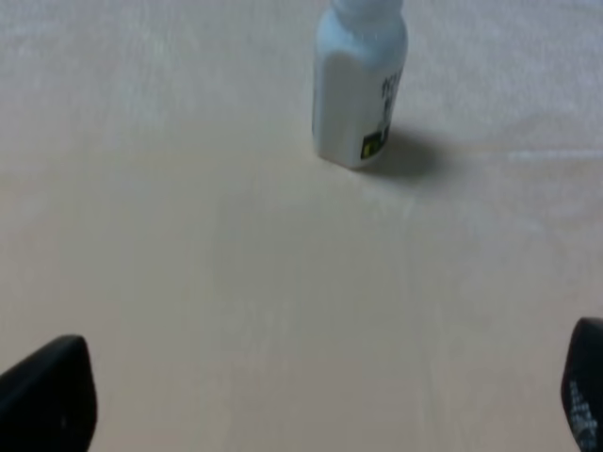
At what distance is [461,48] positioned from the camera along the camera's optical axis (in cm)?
51.6

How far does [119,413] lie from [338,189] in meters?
0.212

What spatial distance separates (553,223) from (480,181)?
0.059 m

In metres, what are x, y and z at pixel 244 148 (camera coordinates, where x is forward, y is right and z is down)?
(0.446, -0.043, -0.058)

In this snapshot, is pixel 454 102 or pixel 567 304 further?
pixel 454 102

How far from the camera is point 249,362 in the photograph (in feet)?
1.139

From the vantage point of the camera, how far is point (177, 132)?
17.70 inches

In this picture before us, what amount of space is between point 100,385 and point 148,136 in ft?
0.639

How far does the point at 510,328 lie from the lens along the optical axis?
364 millimetres

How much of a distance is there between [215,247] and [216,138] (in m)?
0.099

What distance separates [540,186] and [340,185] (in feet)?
0.488

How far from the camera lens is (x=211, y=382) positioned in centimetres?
33.9

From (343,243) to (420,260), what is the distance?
5.4 centimetres

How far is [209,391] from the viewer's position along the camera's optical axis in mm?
336

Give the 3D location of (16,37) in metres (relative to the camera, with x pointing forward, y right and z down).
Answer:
(0.502, -0.246, -0.161)

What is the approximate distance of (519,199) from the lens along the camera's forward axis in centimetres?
42.4

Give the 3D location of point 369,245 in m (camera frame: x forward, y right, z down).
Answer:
(0.398, 0.048, 0.016)

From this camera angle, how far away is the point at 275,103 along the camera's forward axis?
47.3 centimetres

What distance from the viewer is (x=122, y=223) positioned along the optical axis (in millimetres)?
402

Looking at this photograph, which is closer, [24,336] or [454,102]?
[24,336]
